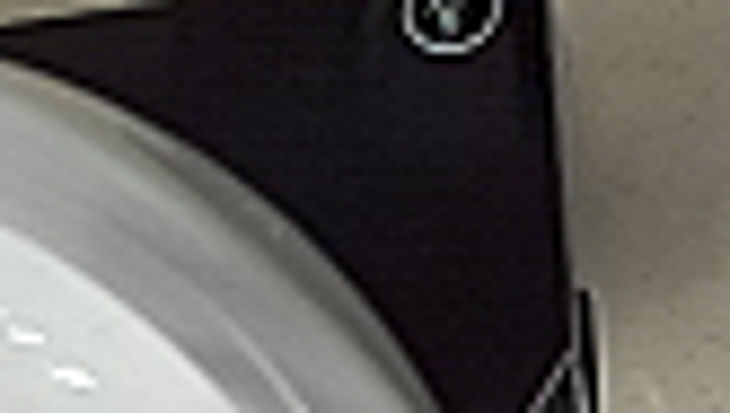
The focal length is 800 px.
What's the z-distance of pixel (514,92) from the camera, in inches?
17.7 in
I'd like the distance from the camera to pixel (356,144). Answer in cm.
44.7 cm
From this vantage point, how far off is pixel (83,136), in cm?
13.6 cm
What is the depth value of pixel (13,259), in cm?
15.4 cm
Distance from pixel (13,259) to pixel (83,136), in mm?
37 mm
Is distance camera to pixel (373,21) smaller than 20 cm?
No
